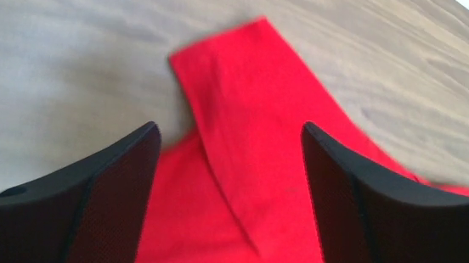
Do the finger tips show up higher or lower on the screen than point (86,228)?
Higher.

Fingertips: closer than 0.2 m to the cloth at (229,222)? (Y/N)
Y.

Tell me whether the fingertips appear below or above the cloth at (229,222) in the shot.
Above.

